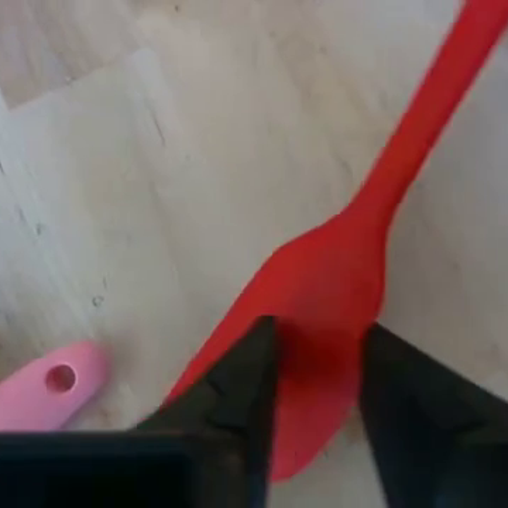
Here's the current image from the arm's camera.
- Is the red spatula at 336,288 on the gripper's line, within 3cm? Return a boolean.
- True
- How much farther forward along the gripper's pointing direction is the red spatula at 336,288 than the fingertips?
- 7mm along the approach axis.
